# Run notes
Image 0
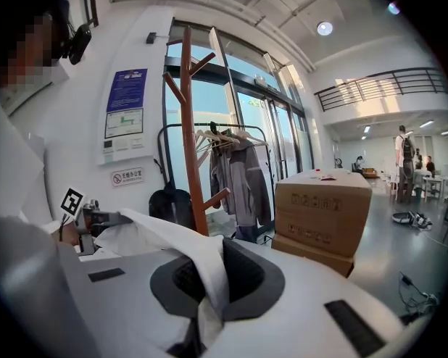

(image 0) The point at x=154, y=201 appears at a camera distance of 23.5 in.
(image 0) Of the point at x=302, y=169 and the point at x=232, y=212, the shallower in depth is the point at x=232, y=212.
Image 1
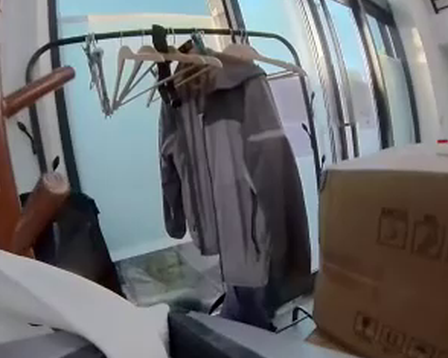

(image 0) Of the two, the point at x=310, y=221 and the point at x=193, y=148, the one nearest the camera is the point at x=193, y=148.
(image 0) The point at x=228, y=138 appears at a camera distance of 29.8 in.
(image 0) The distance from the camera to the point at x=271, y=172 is 45.5 in.
